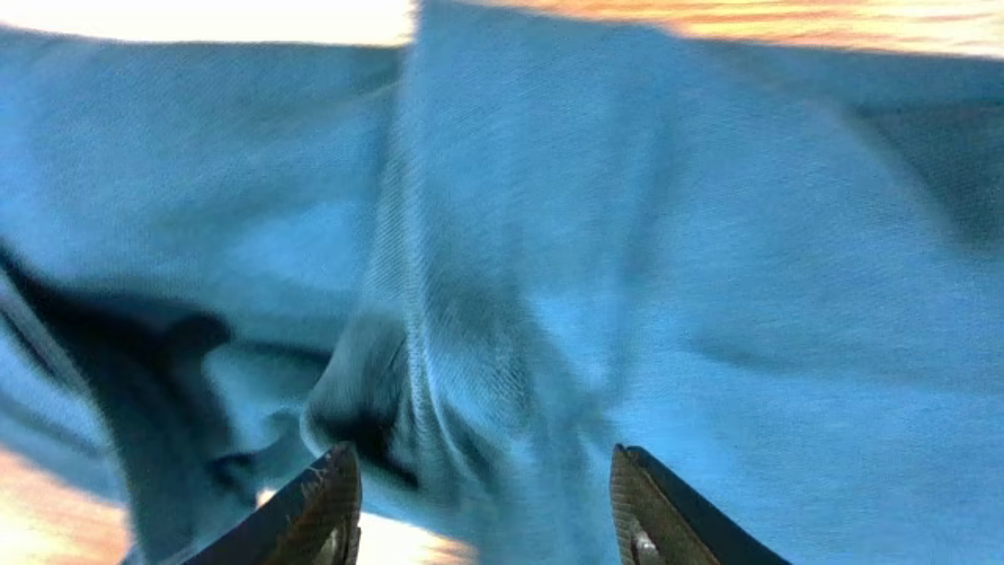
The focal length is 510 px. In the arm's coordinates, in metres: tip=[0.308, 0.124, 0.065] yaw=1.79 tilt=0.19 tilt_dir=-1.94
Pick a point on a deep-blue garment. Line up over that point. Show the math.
Deep-blue garment: at (524, 242)
Where the gripper would land: (534, 317)
Error right in the picture ≈ -0.004 m
Error up in the picture ≈ 0.024 m
Picture right, in the arm's axes = (cos(yaw), sin(yaw)) = (cos(1.79), sin(1.79)) = (-0.217, 0.976)
Picture up, in the arm's axes = (-sin(yaw), cos(yaw)) = (-0.976, -0.217)
Move = error right × picture right + error up × picture up = -0.004 × (-0.217, 0.976) + 0.024 × (-0.976, -0.217) = (-0.023, -0.009) m
Goal = tip + move = (0.308, 0.124) + (-0.023, -0.009) = (0.285, 0.115) m
Length of the move = √((-0.023)² + (-0.009)²) = 0.025 m
Lined up before moving (within 0.02 m)? 0.025 ≥ 0.02, so no
